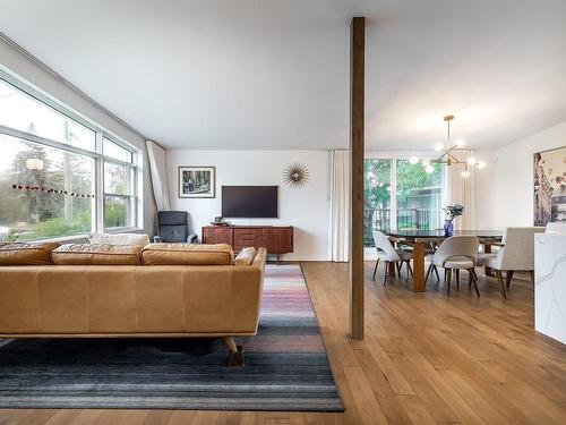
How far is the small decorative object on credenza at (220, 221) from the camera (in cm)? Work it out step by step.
Edge pixels: (210, 223), (230, 223)
Actual size ≈ 38.4 cm
Apparent size = 230 - 210 = 20 px
Focal length ≈ 280 px
Distance = focal length × actual size / apparent size = 280 × 38.4 / 20 = 537.6 cm
